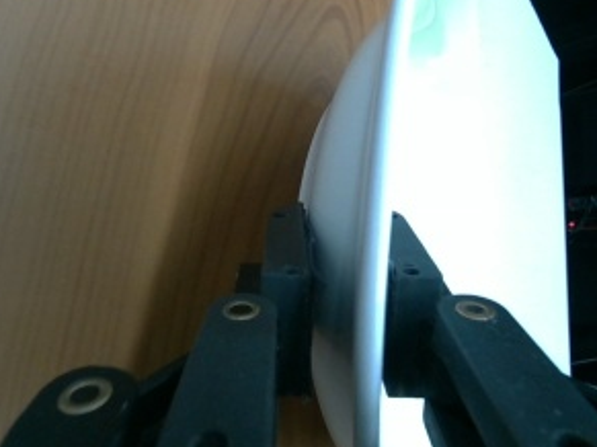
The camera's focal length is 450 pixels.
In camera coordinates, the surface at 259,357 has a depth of 2.4 in.
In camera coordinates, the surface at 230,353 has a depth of 2.4 in.
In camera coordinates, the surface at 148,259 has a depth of 5.4 in.
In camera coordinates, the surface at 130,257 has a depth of 5.3 in.
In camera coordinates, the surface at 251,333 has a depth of 2.6 in.
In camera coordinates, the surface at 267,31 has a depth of 7.3 in.
